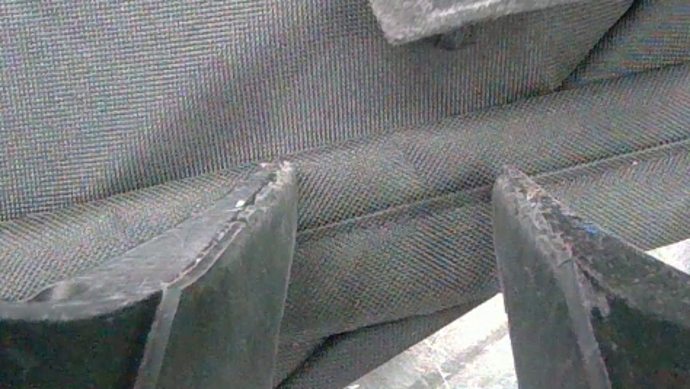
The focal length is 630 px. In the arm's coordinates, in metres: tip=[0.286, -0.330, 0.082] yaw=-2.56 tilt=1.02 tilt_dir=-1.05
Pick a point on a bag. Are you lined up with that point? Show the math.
Bag: pixel (670, 142)
Going straight down, the gripper lands at: (389, 177)
Offset right in the picture ≈ 0.073 m
Offset up in the picture ≈ 0.009 m
Picture right, in the arm's axes = (cos(yaw), sin(yaw)) = (cos(-2.56), sin(-2.56)) = (-0.836, -0.549)
Picture up, in the arm's axes = (-sin(yaw), cos(yaw)) = (0.549, -0.836)
Move = offset right × picture right + offset up × picture up = 0.073 × (-0.836, -0.549) + 0.009 × (0.549, -0.836) = (-0.056, -0.048) m
Goal = tip + move = (0.286, -0.330) + (-0.056, -0.048) = (0.230, -0.378) m
Distance to move = √((-0.056)² + (-0.048)²) = 0.074 m
Lined up (within 0.02 m)? 0.074 ≥ 0.02, so no
